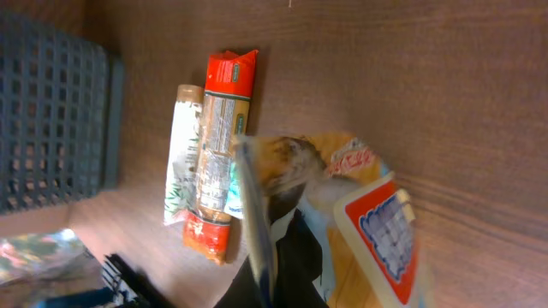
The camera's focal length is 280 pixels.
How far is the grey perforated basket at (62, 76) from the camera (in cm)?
57.2
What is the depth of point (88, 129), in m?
0.61
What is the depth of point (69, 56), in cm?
55.2
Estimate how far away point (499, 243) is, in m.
0.22
